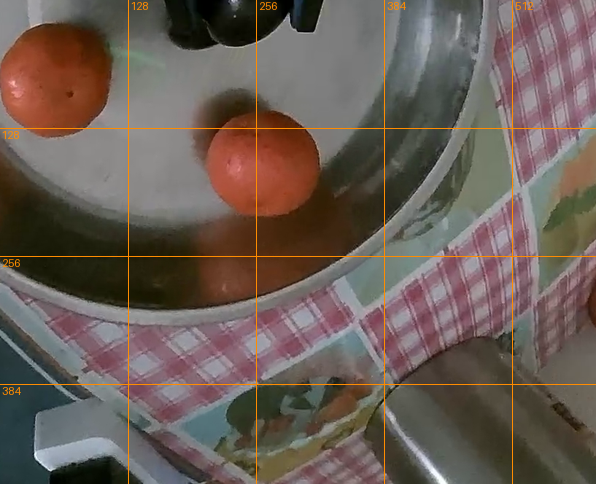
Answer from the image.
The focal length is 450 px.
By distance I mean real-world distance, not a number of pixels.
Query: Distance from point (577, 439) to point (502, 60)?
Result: 0.23 m
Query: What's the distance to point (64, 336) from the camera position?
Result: 0.19 m
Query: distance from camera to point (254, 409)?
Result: 0.25 m
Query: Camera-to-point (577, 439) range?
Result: 0.22 m
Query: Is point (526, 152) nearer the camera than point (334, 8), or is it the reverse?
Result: point (334, 8)
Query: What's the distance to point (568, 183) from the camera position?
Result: 0.27 m
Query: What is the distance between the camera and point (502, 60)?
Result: 0.20 m
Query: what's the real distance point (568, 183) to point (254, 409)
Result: 0.25 m
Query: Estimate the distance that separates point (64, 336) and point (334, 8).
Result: 0.19 m
